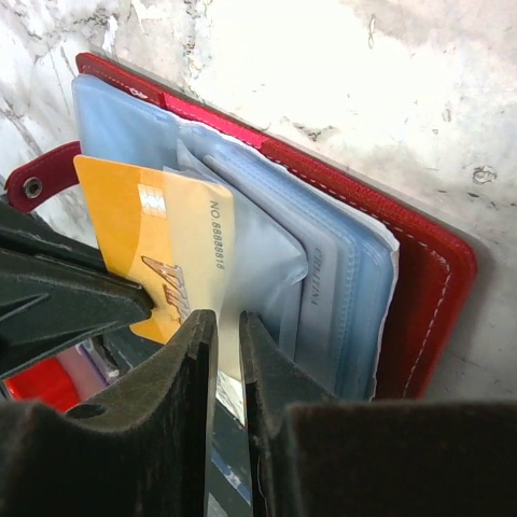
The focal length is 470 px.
I need to move sideways to line up with the card holder located at 437,266, and the move is 4 cm right.
